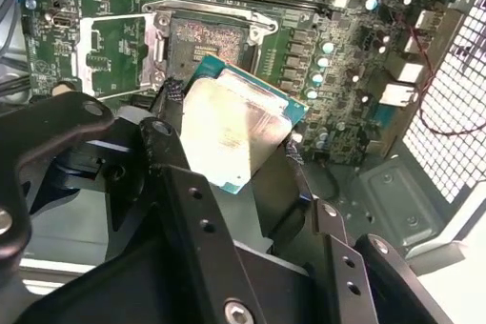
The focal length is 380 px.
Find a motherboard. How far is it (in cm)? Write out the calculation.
Location: (298, 5)
Opposite edges: (27, 45), (417, 45)
Apparent span = 417 - 27 = 390 px
Real span: about 30.0 cm
Depth = focal length * real span / apparent span = 380 * 30.0 / 390 = 29.2 cm
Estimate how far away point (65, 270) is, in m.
0.226
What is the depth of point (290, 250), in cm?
11.2
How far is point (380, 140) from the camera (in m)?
0.318
